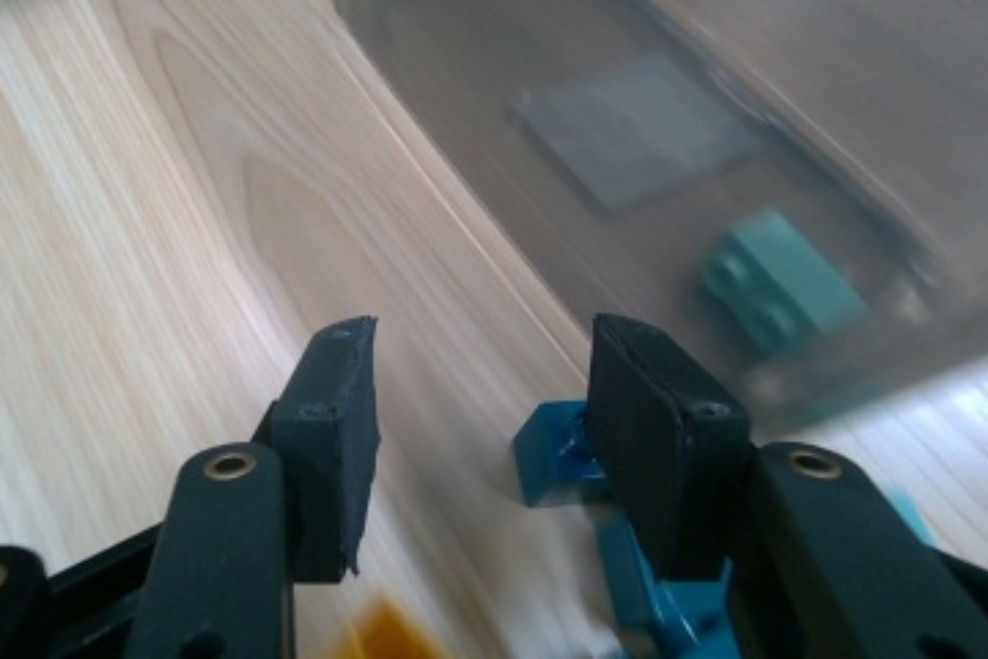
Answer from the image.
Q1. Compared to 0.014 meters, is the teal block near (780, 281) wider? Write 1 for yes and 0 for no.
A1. 1

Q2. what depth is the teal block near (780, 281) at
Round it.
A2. 0.14 meters

